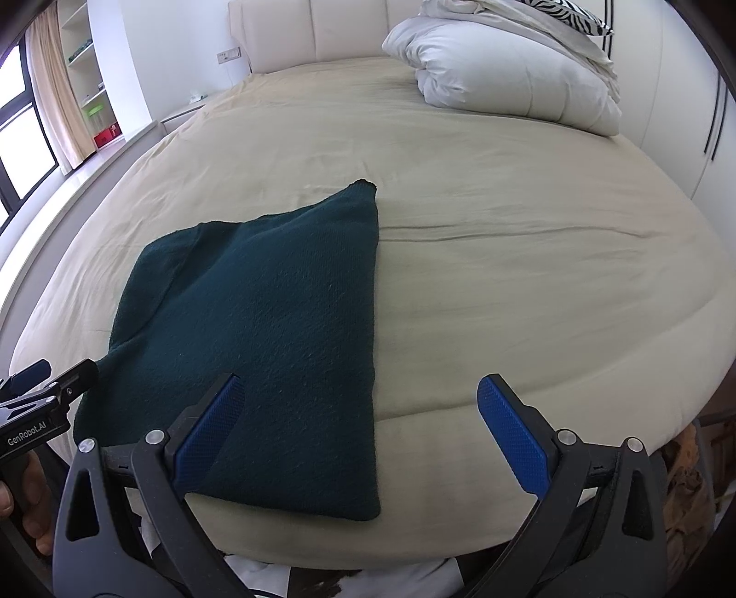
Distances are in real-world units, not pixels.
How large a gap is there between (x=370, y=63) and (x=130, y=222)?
136.5 centimetres

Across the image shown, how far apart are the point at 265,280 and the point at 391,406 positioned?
0.398 ft

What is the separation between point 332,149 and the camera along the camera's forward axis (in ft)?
1.303

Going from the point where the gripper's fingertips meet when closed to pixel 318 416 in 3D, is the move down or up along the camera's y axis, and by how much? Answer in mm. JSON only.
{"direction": "down", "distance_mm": 27}

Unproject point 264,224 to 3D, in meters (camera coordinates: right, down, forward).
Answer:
(-0.092, -0.070, 0.255)

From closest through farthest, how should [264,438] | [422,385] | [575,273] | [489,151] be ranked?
[264,438] < [422,385] < [575,273] < [489,151]

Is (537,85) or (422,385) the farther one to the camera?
(537,85)

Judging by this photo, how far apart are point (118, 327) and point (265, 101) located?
801mm

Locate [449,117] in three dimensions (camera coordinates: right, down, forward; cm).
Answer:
(18.3, -36.9, 47.7)

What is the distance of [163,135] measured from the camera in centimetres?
131.7

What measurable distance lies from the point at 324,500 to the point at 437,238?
23.9cm

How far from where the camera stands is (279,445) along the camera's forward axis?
134 millimetres

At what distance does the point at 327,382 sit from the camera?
5.93 inches

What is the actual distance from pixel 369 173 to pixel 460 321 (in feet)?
0.776

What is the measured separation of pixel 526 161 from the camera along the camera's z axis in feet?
1.214

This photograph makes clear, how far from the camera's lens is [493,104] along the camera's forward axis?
0.475 m

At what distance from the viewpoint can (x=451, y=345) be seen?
0.649 feet

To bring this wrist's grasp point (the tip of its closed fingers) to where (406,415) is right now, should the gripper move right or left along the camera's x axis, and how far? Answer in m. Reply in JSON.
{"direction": "right", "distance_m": 0.029}

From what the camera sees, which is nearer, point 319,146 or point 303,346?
point 303,346

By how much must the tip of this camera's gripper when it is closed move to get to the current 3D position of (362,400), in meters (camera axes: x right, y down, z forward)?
(0.000, 0.022, 0.023)

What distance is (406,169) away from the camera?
0.350m

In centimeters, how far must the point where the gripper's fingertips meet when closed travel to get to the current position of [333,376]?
2.9

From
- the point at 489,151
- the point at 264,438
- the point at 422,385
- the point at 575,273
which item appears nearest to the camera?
the point at 264,438

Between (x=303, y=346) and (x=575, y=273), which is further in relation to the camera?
(x=575, y=273)

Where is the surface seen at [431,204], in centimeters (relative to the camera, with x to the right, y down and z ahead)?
(8.0, -10.4, 30.1)

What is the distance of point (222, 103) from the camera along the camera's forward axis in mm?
781

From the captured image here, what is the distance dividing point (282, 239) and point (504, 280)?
19.4 cm
